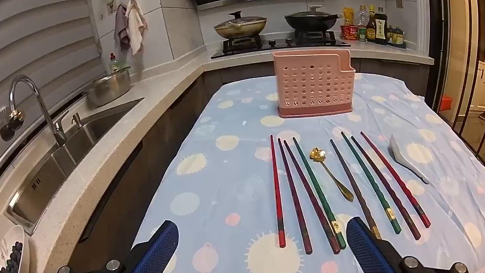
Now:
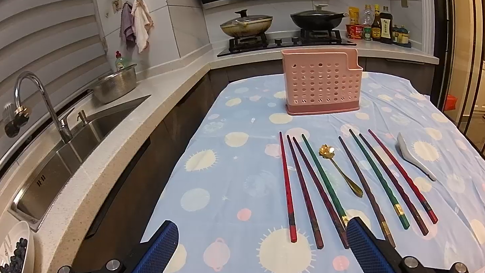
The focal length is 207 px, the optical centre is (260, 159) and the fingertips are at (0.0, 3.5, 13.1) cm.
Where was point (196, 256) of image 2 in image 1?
[185, 260]
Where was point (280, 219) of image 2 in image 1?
[269, 223]
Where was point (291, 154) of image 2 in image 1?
[281, 158]
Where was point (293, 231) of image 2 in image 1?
[282, 236]
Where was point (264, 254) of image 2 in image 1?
[252, 259]
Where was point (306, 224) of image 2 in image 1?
[295, 229]
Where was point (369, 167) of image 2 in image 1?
[361, 171]
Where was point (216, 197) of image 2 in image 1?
[205, 202]
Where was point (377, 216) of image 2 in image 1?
[368, 220]
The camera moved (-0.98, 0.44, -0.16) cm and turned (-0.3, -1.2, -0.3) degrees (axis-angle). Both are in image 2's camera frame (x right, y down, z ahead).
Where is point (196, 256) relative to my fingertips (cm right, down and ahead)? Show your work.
In image 1: (185, 260)
Lens distortion: too large to triangulate
Depth by eye ~ 22.9 cm
Right of the camera ~ -8.0 cm
Down from the camera ~ 12.0 cm
Offset = (right, down, depth) - fingertips = (-8.0, 12.0, 22.9) - (0.0, 3.5, 13.1) = (-8.0, 8.5, 9.8) cm
Would the fingertips close on that exact spot? no
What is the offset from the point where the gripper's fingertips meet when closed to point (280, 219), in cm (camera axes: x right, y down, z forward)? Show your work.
In image 1: (269, 223)
Lens distortion: small
Corrected for the turn = (269, 223) rotated by (0.3, 1.2, 0.3) degrees = (273, 222)
Shift in x = 273 - 280 = -7 px, too small to triangulate
Depth by eye ~ 26.0 cm
Right of the camera ~ 2.6 cm
Down from the camera ~ 7.7 cm
Offset = (right, down, depth) - fingertips = (2.6, 7.7, 26.0) - (0.0, 3.5, 13.1) = (2.6, 4.2, 12.9) cm
Would the fingertips close on that exact spot? no
